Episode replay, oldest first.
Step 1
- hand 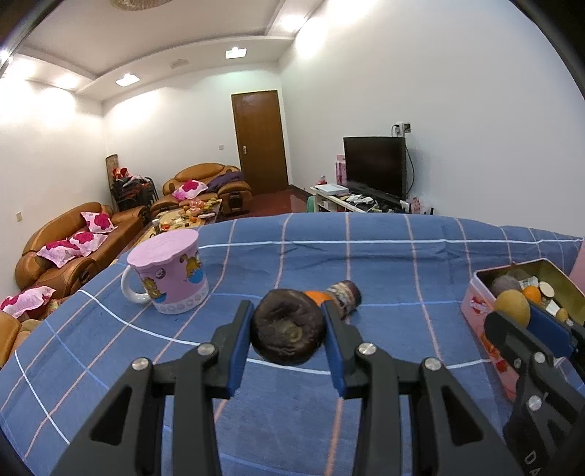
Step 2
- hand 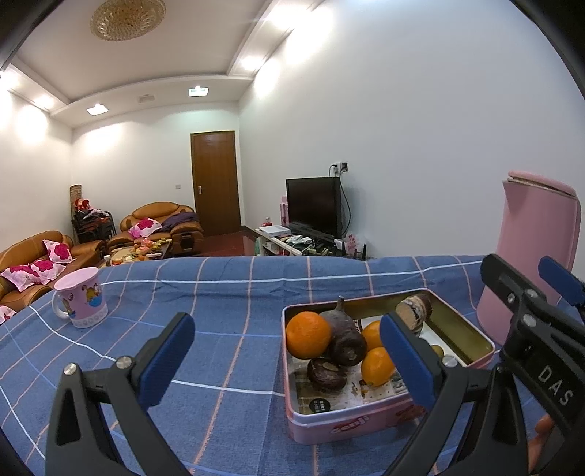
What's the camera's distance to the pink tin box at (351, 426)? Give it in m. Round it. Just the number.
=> 0.11
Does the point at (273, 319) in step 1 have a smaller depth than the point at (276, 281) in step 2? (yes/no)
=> yes
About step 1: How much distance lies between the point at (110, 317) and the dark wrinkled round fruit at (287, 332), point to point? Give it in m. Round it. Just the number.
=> 0.29
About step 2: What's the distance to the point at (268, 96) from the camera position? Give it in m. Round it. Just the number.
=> 2.53
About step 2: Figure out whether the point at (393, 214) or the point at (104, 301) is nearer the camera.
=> point at (104, 301)
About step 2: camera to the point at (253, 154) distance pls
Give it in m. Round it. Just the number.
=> 3.39
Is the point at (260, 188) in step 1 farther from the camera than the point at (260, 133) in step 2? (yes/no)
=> yes
